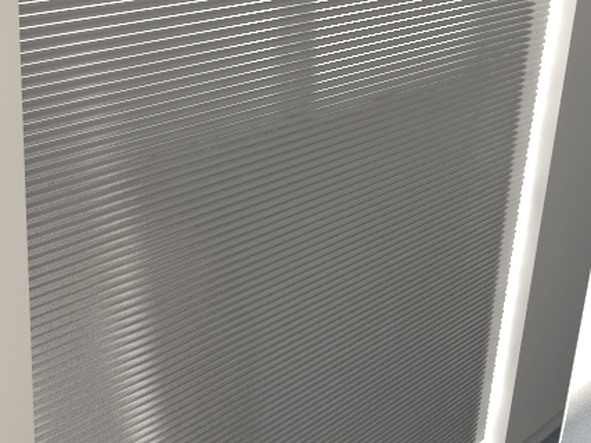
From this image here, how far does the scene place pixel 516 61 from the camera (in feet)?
11.5

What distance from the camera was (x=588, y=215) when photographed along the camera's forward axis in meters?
4.09

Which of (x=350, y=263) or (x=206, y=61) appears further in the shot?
(x=350, y=263)

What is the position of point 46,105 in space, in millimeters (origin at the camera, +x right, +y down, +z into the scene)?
(-416, -191, 2163)

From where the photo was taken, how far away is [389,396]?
3464mm

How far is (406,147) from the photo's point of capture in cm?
314

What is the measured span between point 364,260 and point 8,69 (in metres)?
1.35

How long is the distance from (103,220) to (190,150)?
0.25 meters

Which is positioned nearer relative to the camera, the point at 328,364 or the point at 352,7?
the point at 352,7

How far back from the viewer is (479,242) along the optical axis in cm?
364

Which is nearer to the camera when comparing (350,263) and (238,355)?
(238,355)

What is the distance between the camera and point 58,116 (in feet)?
7.21

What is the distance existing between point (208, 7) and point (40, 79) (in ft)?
1.36

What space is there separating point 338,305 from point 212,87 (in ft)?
2.67

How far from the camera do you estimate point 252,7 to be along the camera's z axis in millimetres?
2521

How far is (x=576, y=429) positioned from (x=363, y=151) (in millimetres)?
1060

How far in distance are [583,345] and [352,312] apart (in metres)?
1.12

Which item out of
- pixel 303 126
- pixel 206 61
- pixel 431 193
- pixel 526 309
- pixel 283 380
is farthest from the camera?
pixel 526 309

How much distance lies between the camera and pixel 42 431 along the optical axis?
93.5 inches

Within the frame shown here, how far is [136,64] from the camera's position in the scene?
7.56 feet

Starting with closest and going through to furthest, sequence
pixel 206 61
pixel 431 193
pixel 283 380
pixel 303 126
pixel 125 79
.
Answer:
pixel 125 79 → pixel 206 61 → pixel 303 126 → pixel 283 380 → pixel 431 193

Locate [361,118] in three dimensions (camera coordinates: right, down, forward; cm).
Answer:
(16, -24, 294)

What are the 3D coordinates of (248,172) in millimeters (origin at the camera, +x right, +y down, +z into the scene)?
(-97, -102, 2652)
